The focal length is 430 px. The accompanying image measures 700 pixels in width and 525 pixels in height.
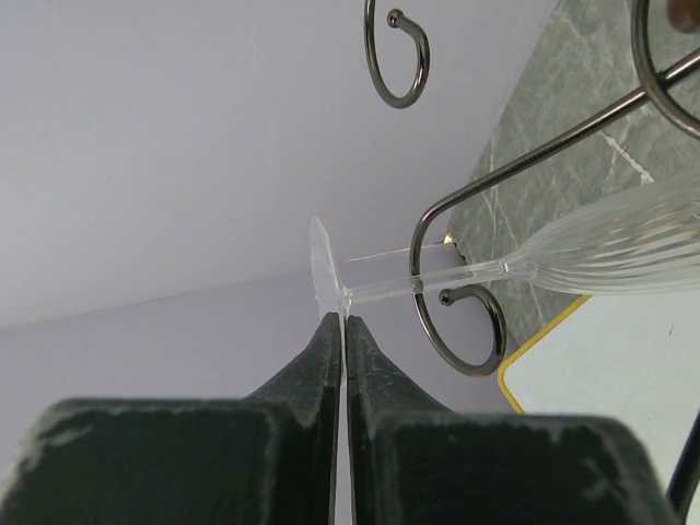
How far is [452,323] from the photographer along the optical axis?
64.7 centimetres

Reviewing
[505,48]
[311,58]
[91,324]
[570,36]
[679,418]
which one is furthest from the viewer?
[91,324]

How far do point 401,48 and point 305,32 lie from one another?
4.18 inches

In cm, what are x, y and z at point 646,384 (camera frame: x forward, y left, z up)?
(34.4, -24.2, -9.7)

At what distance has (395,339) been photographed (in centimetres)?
61.1

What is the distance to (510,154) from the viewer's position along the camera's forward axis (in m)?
0.56

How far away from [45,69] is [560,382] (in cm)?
51.3

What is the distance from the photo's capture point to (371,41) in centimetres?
16.4

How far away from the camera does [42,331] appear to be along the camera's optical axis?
534mm

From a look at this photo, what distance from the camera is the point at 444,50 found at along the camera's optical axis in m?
0.46

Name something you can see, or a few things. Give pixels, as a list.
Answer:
- clear wine glass [613,249]

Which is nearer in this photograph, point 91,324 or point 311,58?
point 311,58

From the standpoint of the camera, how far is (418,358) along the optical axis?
0.60 metres

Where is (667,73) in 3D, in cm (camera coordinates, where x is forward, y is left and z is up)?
(8.4, -6.3, 3.8)

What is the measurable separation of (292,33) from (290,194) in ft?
0.63

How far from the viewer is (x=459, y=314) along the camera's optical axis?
660mm

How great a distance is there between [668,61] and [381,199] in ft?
1.13

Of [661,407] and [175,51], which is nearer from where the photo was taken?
[661,407]
